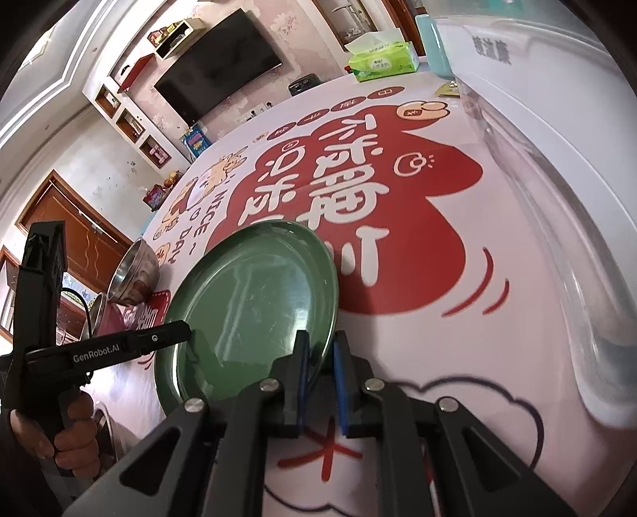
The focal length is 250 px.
estimated depth of the spot at <288, 234>: 18 cm.
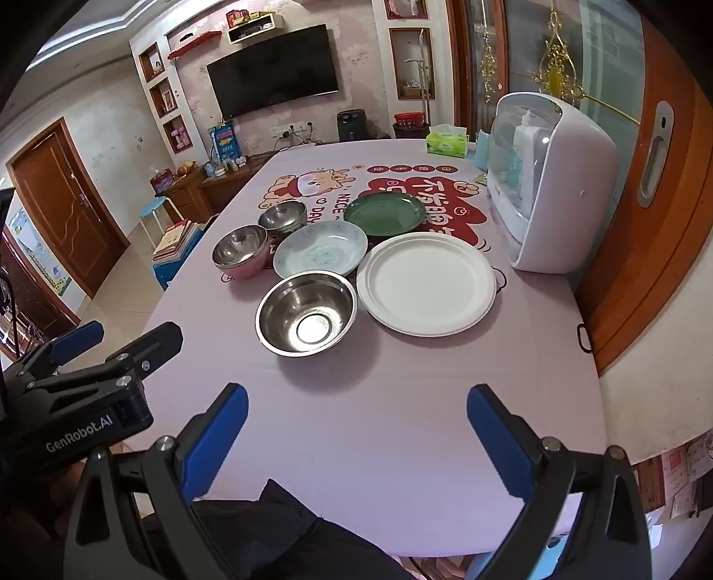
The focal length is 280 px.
estimated depth of the spot at <310, 179>: 76 cm.
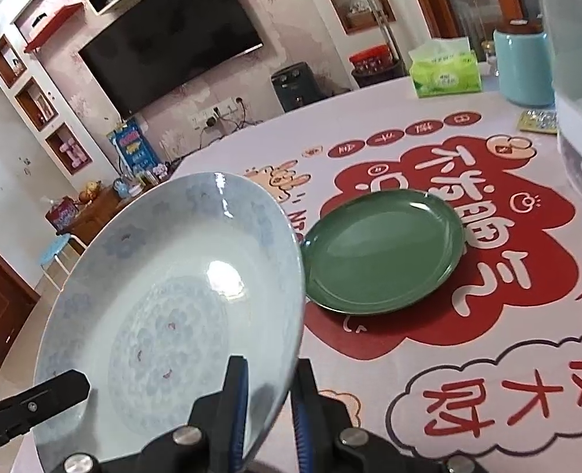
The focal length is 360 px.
estimated depth of the spot at <40, 208>: 314 cm.
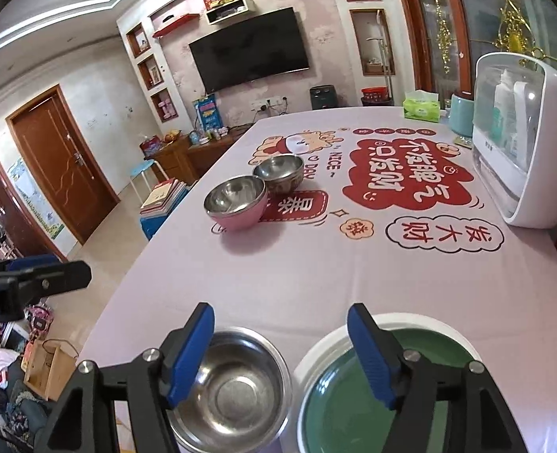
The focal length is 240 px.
estimated depth of the spot at <428, 196>: 40 cm.
